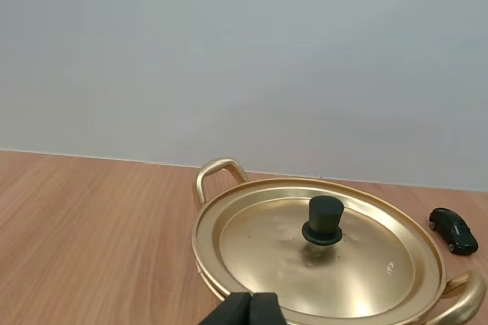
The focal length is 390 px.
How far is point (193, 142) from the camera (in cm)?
47.1
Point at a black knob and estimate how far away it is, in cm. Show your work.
Pixel: (322, 231)
Edges: (321, 244), (325, 196)
Span in the image = √((325 − 321)² + (244 − 196)²) = 48 px
Real span ≈ 3.0 cm
Depth = focal length × real span ÷ span in the image = 390 × 3.0 ÷ 48 = 24.4 cm
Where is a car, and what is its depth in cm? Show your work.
Pixel: (445, 221)
Edges: (434, 209), (472, 253)
Span in the image = √((472 − 434)² + (253 − 209)²) = 58 px
Real span ≈ 6.5 cm
Depth = focal length × real span ÷ span in the image = 390 × 6.5 ÷ 58 = 43.7 cm
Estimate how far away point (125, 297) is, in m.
0.290
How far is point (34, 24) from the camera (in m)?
0.384
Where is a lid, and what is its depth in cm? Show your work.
Pixel: (353, 271)
Edges: (209, 202), (428, 310)
Span in the image = √((428 − 209)² + (310 − 202)²) = 244 px
Real span ≈ 15.7 cm
Depth = focal length × real span ÷ span in the image = 390 × 15.7 ÷ 244 = 25.1 cm
